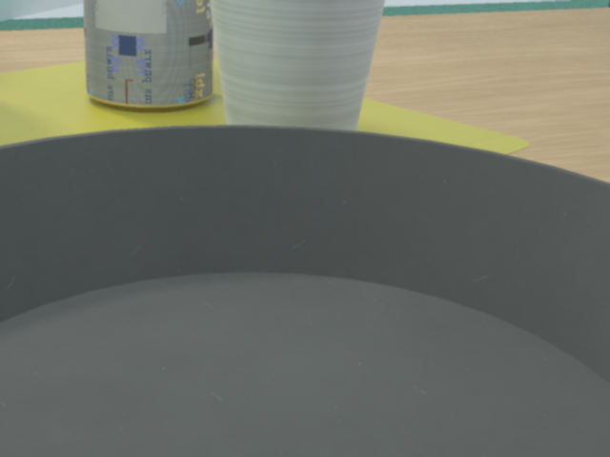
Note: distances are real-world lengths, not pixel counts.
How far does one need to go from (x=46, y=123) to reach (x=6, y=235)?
203mm

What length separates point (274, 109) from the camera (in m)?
0.410

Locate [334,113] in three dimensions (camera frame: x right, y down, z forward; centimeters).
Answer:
(1.2, -4.7, 41.6)

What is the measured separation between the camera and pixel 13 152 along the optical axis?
296 millimetres

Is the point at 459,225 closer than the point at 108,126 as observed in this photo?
Yes

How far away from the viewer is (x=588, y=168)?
45.4 cm

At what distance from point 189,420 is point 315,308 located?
70 mm

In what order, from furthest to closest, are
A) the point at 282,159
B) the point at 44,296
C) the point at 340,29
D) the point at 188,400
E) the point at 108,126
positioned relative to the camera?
the point at 108,126 > the point at 340,29 > the point at 282,159 > the point at 44,296 > the point at 188,400

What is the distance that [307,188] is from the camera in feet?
1.067

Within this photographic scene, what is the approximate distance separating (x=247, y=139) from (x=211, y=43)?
0.204 meters

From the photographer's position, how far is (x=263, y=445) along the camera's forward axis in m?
0.231

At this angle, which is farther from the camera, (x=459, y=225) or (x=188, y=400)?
(x=459, y=225)

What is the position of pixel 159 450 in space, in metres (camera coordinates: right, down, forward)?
(-0.033, 0.050, 0.227)

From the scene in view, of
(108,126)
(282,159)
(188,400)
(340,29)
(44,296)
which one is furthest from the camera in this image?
(108,126)

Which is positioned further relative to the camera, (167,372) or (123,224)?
(123,224)

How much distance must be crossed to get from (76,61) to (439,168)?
354 millimetres

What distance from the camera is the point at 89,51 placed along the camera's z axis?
507mm

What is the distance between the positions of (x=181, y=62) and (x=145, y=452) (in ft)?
1.003

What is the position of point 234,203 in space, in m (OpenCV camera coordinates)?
(-0.023, -0.008, 0.323)

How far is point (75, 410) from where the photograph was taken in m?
0.240

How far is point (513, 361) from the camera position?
0.897 ft

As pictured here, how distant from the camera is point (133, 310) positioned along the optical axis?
0.956 ft

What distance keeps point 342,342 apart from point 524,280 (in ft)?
0.193
